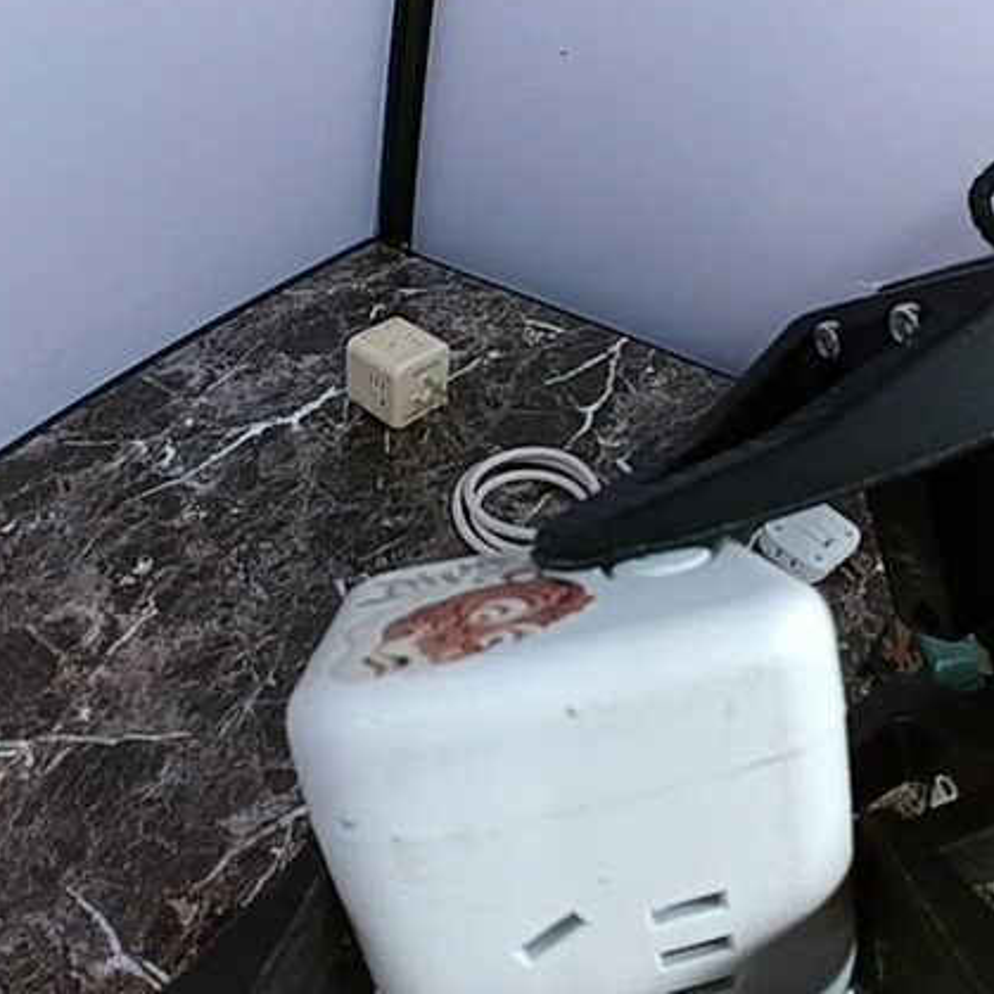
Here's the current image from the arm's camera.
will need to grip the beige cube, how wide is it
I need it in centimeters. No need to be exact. 7
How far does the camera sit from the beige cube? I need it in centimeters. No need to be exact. 56
